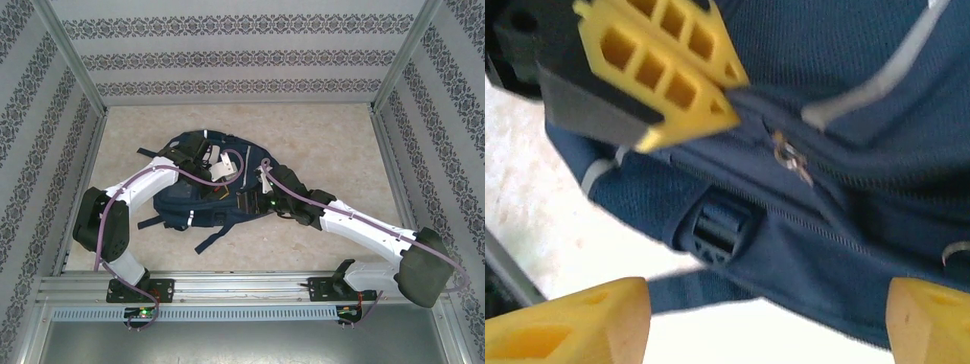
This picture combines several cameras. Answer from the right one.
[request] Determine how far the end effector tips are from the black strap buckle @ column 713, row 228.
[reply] 129 mm.
